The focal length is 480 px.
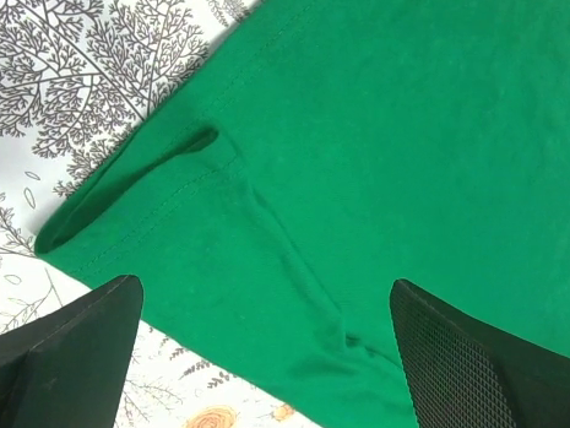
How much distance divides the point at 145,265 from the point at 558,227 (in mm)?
312

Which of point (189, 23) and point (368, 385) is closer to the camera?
point (189, 23)

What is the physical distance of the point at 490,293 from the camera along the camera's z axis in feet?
1.23

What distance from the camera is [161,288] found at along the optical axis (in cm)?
22.6

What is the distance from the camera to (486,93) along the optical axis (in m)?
0.27

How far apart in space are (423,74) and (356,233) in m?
0.09

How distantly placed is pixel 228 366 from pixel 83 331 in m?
0.18

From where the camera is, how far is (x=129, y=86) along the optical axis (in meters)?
0.18

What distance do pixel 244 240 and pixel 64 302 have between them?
88 mm

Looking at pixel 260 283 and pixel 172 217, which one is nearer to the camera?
pixel 172 217

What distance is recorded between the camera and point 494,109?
0.906 feet

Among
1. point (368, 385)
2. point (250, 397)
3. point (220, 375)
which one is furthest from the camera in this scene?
point (368, 385)

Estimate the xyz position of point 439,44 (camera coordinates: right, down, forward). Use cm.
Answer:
(7.5, -8.2, 23.7)

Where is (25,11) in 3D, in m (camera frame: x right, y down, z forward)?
(-0.086, -0.067, 0.156)

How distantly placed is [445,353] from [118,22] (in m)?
0.15

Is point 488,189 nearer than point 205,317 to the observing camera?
No

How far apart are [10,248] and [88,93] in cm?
7.2

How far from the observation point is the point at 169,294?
0.754ft

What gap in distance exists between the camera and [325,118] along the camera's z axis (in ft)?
0.75

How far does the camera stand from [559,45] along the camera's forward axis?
27.4 centimetres

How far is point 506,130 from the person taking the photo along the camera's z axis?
289mm

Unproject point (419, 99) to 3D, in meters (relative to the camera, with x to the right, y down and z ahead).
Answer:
(0.068, -0.058, 0.249)

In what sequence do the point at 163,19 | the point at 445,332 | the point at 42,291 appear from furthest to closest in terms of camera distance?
the point at 42,291, the point at 163,19, the point at 445,332
